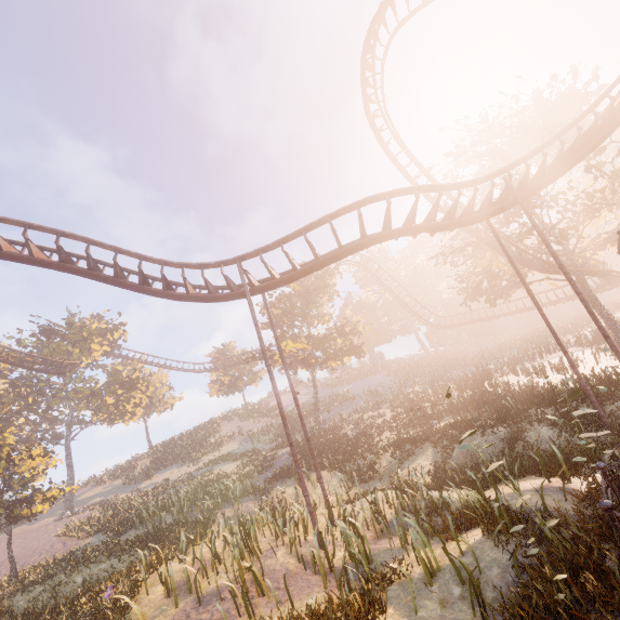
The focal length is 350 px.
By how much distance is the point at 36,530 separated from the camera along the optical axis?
29.7 metres

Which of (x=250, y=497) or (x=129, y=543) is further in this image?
(x=250, y=497)

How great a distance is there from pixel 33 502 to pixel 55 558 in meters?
3.24

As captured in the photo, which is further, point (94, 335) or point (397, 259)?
point (397, 259)

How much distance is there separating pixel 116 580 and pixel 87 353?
32.0 meters

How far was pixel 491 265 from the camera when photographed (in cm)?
2611

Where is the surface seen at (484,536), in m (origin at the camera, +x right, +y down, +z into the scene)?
(3.72, 4.83, 7.12)

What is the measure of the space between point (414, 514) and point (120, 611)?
8.54 m

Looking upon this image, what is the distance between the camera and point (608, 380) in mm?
13704

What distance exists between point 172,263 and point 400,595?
11678 mm

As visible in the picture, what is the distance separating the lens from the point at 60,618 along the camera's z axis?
10.5m

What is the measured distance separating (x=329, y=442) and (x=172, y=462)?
80.5 ft

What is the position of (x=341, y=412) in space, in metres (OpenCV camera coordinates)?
(3.58, 11.68, 38.55)

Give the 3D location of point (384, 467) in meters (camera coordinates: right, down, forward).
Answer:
(3.81, 8.06, 17.21)

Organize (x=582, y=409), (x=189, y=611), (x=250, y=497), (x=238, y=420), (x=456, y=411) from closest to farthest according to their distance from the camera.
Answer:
1. (x=582, y=409)
2. (x=189, y=611)
3. (x=250, y=497)
4. (x=456, y=411)
5. (x=238, y=420)

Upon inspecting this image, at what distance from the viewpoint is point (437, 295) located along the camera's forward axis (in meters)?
70.6

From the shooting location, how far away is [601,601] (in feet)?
12.3

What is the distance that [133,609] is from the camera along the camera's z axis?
9478 millimetres

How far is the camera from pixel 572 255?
79.3ft

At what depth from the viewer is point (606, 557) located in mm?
4628

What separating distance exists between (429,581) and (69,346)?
39553mm

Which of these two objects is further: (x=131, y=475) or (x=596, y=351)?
(x=131, y=475)

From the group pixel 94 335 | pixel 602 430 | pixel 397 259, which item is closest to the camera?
pixel 602 430
